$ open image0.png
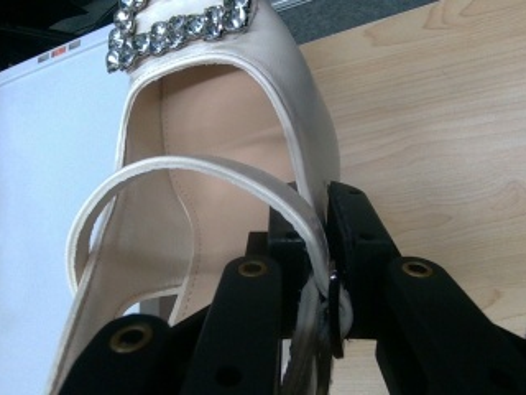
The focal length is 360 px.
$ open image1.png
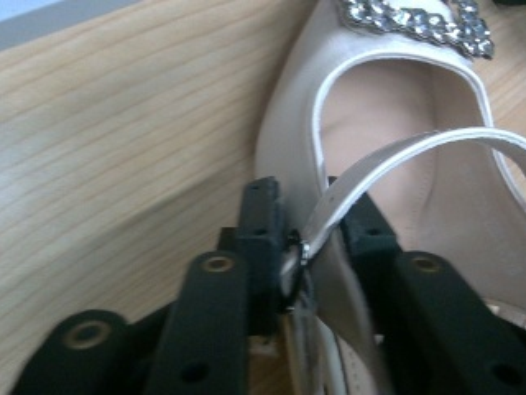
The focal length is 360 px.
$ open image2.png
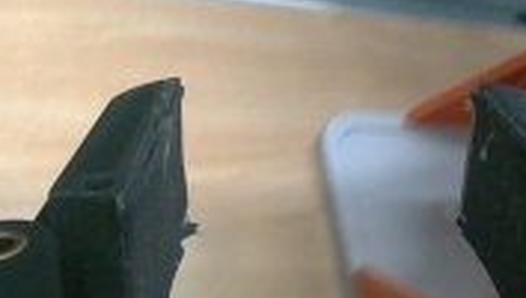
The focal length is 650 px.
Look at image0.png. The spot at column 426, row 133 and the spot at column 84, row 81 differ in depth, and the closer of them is the spot at column 84, row 81.
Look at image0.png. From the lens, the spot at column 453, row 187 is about 27.3 centimeters away.
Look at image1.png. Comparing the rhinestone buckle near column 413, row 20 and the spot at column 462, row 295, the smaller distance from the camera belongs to the spot at column 462, row 295.
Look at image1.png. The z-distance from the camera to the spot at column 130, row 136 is 12.8 centimeters.
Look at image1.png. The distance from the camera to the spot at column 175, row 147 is 13.2 centimeters.
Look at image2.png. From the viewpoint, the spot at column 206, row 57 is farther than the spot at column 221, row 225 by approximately 4.8 centimeters.
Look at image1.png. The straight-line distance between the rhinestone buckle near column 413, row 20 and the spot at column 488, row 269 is 8.1 centimeters.
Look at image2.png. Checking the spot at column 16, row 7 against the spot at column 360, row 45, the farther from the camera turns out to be the spot at column 360, row 45.
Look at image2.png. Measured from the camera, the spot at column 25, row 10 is 31.9 centimeters away.
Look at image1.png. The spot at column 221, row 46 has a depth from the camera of 14.4 centimeters.
